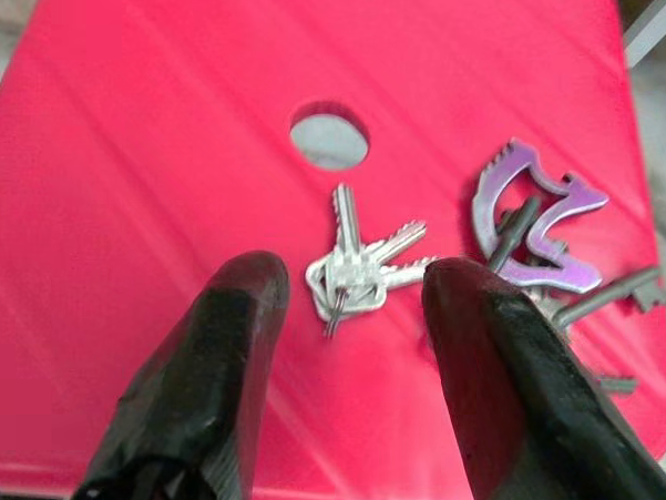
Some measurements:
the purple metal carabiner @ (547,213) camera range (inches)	6.2
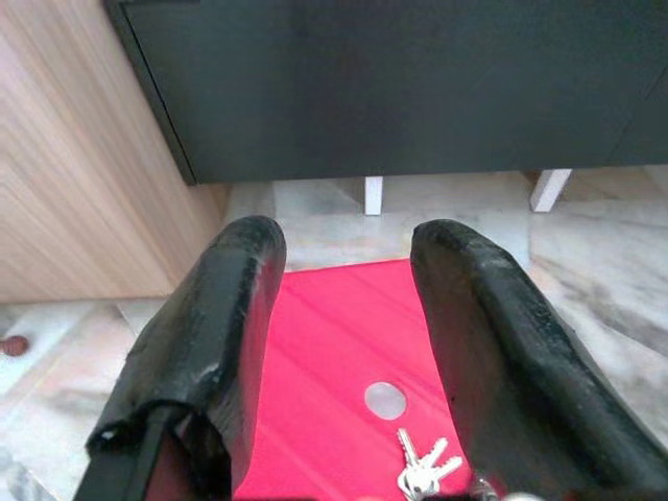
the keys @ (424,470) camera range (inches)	11.6
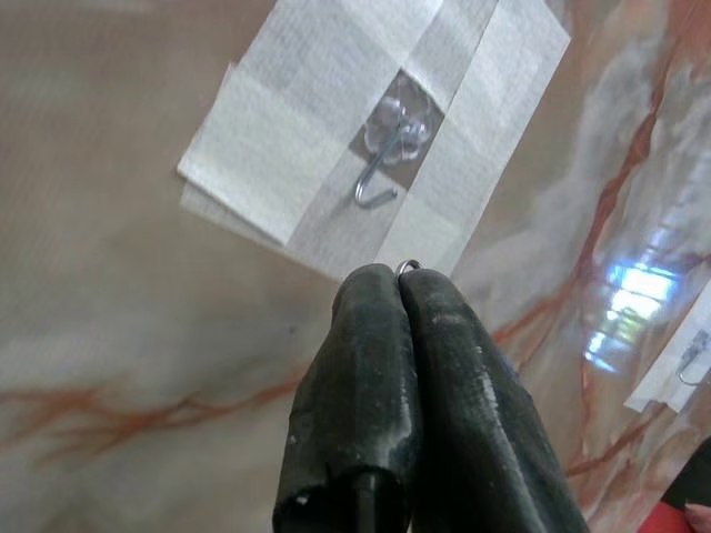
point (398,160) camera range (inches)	5.1
